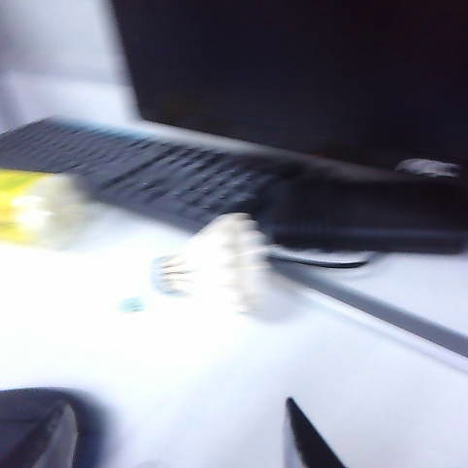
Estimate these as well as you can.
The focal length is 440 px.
Query: Break down the path from the hand to the mouse at (20, 428) into its three gripper-frame parts. Answer in centimeters.
Result: left by 9.0 cm / down by 11.2 cm / forward by 7.0 cm
Query: Give the depth of the badminton ball relative to the camera. Answer in centimeters.
Result: ~28.0 cm
